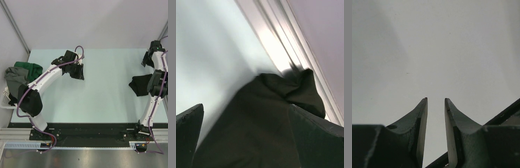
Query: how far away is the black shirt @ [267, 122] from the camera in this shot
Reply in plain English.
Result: Maybe 245 mm.
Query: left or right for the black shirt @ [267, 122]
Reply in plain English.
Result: Hmm, right.
